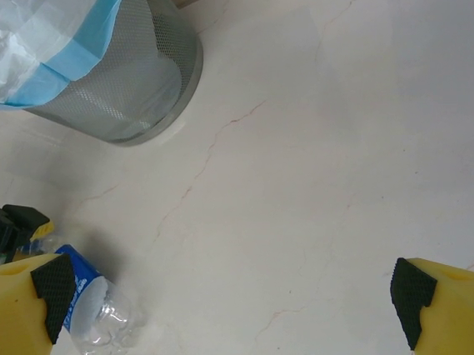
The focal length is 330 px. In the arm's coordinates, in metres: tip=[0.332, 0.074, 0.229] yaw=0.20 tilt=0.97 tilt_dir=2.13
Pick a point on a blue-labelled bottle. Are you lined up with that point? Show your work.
Blue-labelled bottle: pixel (89, 300)
Spot straight below the gripper: (353, 289)
Error right in the picture ~ -0.268 m
Error up in the picture ~ -0.009 m
Picture right, in the arm's axes = (cos(yaw), sin(yaw)) = (cos(0.20), sin(0.20)) = (0.980, 0.199)
Picture up, in the arm's axes = (-sin(yaw), cos(yaw)) = (-0.199, 0.980)
Move = error right * picture right + error up * picture up = -0.268 * (0.980, 0.199) + (-0.009) * (-0.199, 0.980) = (-0.261, -0.062) m
Target = tip + move = (0.332, 0.074) + (-0.261, -0.062) = (0.071, 0.012) m
Distance to move = sqrt((-0.261)**2 + (-0.062)**2) = 0.268 m
Lined up (within 0.02 m)? 0.268 >= 0.02, so no
